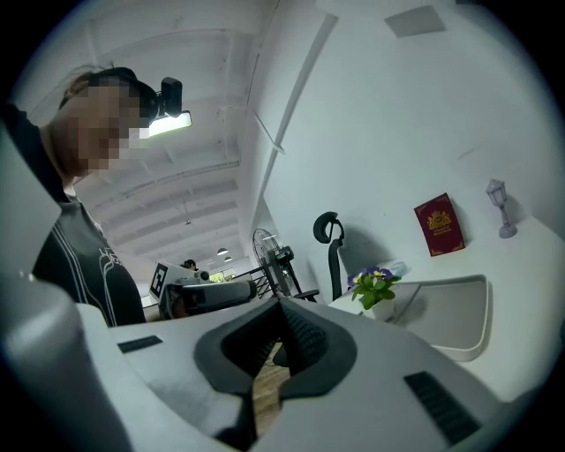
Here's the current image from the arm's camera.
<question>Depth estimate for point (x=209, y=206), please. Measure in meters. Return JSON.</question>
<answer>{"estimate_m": 3.646}</answer>
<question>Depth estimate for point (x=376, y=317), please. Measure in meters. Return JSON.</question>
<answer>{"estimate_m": 0.233}</answer>
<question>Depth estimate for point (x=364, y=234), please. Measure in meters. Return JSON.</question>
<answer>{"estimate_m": 0.741}</answer>
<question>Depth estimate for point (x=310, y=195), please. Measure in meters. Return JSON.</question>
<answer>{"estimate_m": 1.095}</answer>
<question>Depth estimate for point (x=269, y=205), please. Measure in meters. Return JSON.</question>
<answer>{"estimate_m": 1.990}</answer>
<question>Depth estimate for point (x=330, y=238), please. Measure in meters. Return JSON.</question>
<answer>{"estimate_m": 0.726}</answer>
